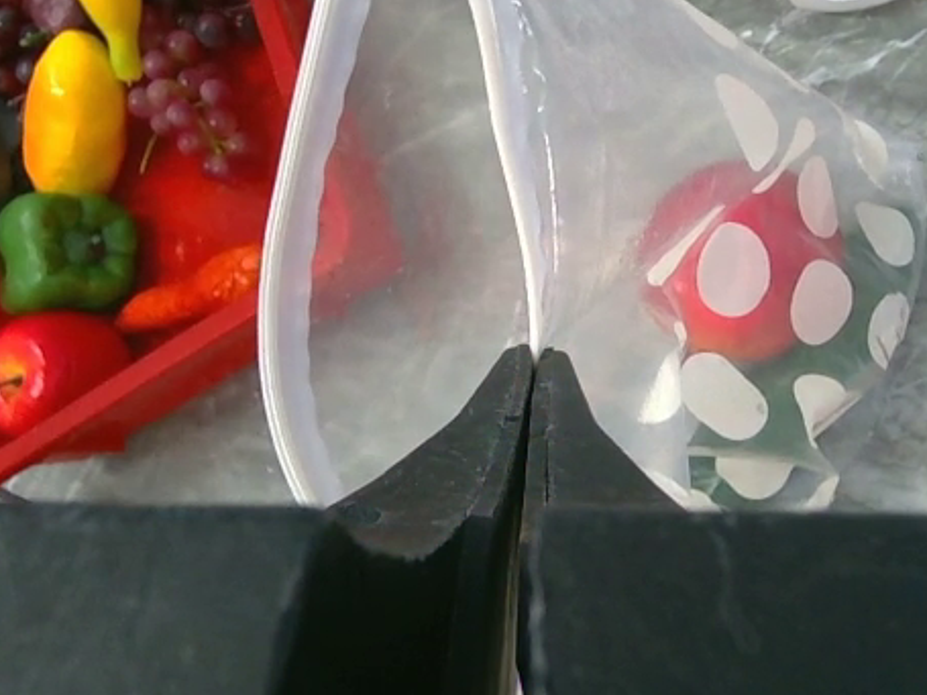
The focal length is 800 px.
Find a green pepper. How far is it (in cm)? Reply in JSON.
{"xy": [66, 245], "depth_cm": 46.5}
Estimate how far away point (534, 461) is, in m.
0.095
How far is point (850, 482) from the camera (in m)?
0.337
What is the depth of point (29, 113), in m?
0.479
